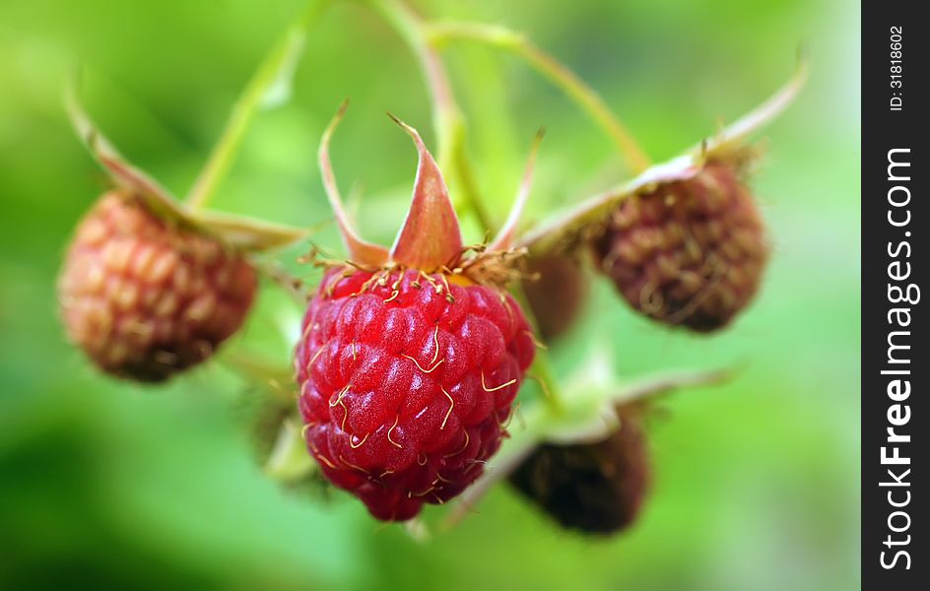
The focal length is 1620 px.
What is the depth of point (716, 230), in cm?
12.7
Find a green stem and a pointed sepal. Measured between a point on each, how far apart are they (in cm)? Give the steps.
Green stem: at (553, 74), depth ≈ 13.0 cm
Pointed sepal: at (167, 202), depth ≈ 12.9 cm
Difference in the image plane ≈ 3.2 cm
Depth difference = 13.0 − 12.9 = 0.1 cm
Total distance = √(difference in the image plane² + depth difference²) = √(3.2² + 0.1²) = 3.2 cm
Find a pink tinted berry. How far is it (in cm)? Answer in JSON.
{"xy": [149, 292], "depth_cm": 12.9}
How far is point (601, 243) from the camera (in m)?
0.13
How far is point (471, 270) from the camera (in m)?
0.11
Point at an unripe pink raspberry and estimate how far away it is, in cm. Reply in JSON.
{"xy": [410, 357], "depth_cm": 10.7}
